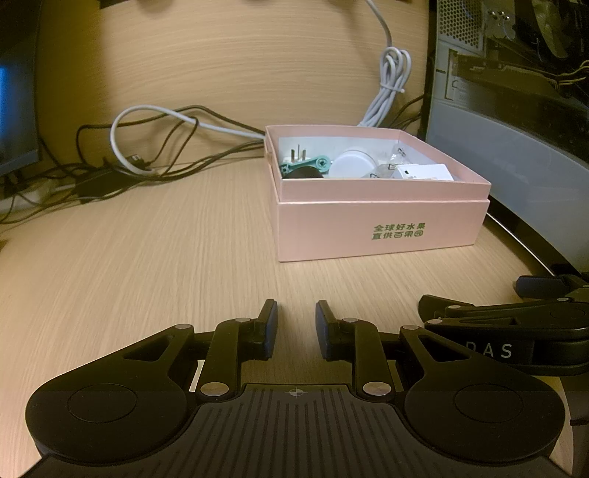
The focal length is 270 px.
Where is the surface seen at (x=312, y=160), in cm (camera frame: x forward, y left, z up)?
(31.6, -1.8, 9.7)

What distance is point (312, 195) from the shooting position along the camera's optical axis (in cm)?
18.9

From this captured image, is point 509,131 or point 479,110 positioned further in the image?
point 479,110

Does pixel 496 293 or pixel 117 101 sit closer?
pixel 496 293

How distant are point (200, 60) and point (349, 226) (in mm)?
332

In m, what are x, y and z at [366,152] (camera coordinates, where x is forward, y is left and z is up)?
(0.367, -0.098, 0.128)

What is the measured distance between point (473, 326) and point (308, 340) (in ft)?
0.318

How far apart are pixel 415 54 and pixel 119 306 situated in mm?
526

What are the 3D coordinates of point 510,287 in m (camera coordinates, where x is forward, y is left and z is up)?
(0.192, -0.191, -0.041)

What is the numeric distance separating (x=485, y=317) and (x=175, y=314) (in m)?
0.180

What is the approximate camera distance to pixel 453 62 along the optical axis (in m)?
0.302

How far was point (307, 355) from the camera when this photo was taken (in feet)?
0.495

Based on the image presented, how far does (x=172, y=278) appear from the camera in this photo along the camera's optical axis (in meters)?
0.199

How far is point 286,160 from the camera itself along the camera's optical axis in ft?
1.153

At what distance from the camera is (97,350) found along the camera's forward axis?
0.447ft

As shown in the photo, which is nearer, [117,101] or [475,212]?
[475,212]

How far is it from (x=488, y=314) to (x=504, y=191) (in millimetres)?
212

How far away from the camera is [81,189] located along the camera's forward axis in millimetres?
297

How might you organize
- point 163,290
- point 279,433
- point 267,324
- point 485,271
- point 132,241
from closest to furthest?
1. point 279,433
2. point 267,324
3. point 163,290
4. point 485,271
5. point 132,241

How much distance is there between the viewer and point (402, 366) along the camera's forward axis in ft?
0.273

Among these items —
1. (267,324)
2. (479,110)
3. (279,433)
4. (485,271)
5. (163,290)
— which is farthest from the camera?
(479,110)

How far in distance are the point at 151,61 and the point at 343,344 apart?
0.439 m

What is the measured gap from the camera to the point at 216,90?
0.354 meters
